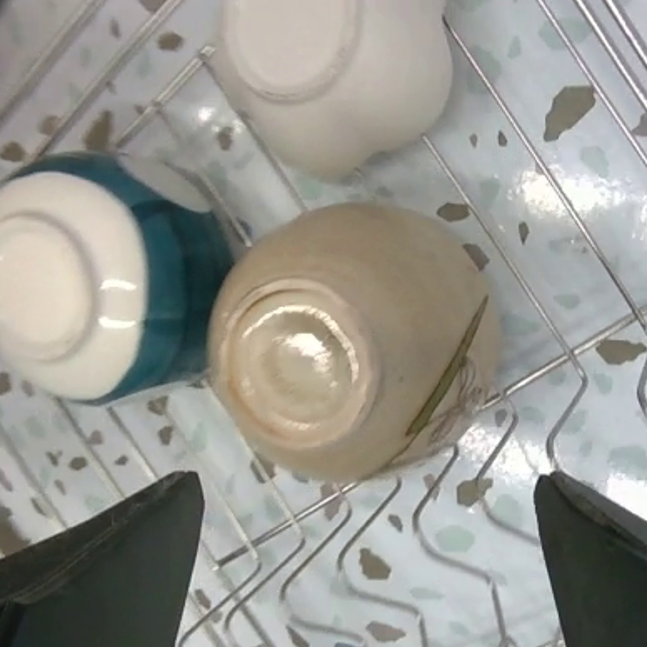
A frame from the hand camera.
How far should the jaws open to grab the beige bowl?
10.6 cm
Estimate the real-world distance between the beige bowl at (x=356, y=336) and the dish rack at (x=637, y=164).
14.0 cm
